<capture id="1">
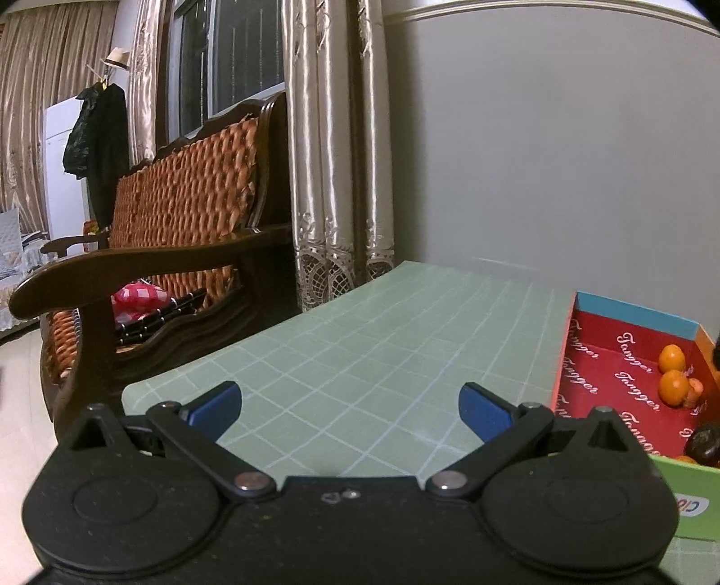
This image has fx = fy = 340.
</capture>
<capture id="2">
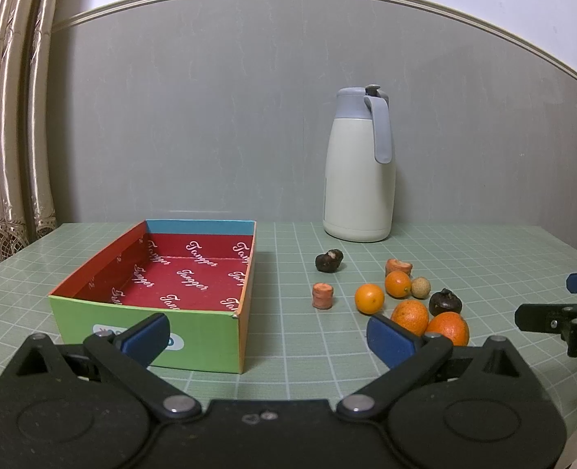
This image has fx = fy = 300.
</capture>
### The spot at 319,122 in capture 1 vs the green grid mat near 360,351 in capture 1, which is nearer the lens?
the green grid mat near 360,351 in capture 1

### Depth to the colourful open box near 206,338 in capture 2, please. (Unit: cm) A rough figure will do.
20 centimeters

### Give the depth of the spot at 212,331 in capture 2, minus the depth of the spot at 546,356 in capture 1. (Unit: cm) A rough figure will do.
-10 centimeters

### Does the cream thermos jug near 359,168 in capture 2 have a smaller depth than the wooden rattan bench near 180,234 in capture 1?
yes

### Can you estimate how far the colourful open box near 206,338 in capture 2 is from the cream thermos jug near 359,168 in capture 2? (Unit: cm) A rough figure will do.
37 centimeters

